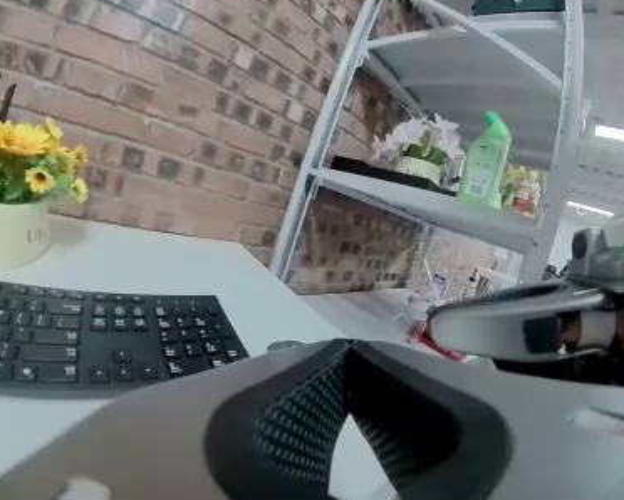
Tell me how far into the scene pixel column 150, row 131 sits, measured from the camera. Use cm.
45.7
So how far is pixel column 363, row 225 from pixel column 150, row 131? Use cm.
77.1
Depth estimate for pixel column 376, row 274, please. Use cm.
117.0
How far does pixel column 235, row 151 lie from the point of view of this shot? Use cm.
58.5
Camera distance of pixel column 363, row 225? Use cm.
98.2
